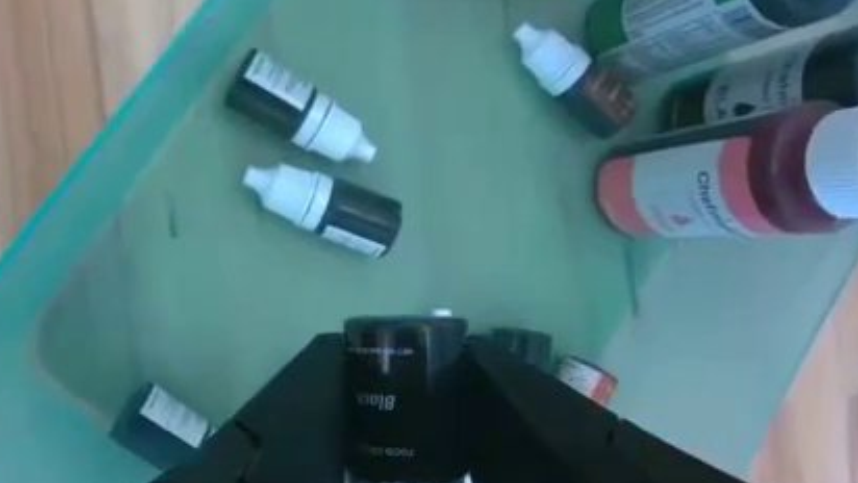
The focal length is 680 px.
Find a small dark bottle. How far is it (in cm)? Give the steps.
Position in the image: (161, 429)
Endpoints: (141, 456), (179, 401)
Size in pixels = √((179 − 141)² + (456 − 401)²) = 67 px
True size ≈ 1.9 cm
Distance from the camera = focal length × true size / size in pixels = 680 × 1.9 / 67 = 19.3 cm
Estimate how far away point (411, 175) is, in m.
0.23
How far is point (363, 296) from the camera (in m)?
0.22
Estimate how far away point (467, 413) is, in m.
0.10
